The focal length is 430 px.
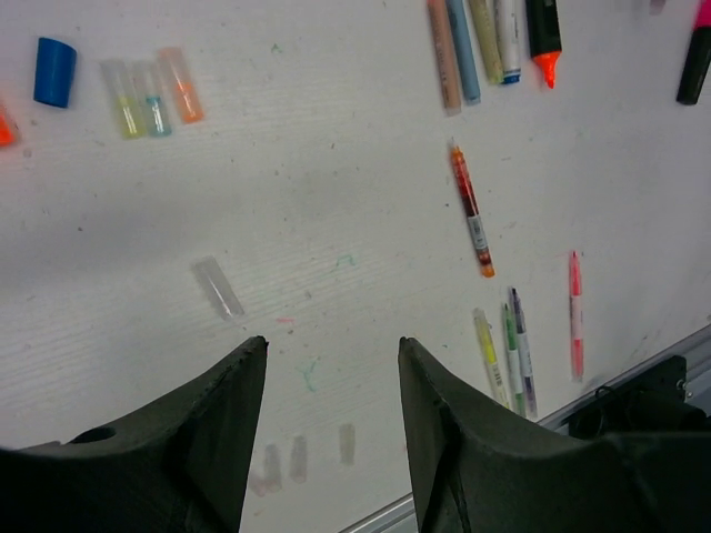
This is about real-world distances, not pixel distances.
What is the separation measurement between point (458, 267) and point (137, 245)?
24.2 centimetres

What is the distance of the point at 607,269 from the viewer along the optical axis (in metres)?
0.456

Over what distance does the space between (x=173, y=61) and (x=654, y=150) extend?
467mm

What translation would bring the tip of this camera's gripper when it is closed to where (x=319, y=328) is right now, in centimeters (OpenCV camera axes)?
(-2.4, 1.8, 17.2)

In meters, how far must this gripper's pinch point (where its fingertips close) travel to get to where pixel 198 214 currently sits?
0.164

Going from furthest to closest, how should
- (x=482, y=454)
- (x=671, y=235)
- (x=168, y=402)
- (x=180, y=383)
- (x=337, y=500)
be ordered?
(x=671, y=235), (x=337, y=500), (x=180, y=383), (x=168, y=402), (x=482, y=454)

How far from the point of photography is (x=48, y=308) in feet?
0.796

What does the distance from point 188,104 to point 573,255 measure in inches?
14.47

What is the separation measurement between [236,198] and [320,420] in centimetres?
17.9

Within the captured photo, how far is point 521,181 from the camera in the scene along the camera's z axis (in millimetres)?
380

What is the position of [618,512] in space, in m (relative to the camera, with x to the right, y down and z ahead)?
(0.020, 0.019, 0.034)

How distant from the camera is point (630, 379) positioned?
50.1 centimetres

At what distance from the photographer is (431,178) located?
33.8 centimetres

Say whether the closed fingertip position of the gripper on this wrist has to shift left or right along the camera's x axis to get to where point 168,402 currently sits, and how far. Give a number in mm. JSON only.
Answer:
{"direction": "left", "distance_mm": 33}

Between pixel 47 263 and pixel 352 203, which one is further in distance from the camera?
pixel 352 203

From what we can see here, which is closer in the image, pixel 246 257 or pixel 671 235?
pixel 246 257

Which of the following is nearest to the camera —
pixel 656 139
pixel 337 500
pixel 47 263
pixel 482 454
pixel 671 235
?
pixel 482 454

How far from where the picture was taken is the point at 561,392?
461mm

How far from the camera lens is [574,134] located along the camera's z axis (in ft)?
1.307

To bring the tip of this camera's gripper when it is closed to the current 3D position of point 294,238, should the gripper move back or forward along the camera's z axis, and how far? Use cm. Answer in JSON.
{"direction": "forward", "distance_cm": 15.1}

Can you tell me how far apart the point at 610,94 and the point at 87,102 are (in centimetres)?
43.2

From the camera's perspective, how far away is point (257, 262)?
0.291m

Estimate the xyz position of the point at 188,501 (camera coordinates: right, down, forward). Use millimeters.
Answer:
(-30, 40, 75)

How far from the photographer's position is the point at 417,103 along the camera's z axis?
0.321 m

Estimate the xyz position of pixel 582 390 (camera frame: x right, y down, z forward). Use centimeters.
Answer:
(24.4, 13.3, 47.6)

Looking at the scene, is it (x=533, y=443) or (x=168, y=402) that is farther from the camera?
(x=168, y=402)

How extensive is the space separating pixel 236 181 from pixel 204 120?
0.131 ft
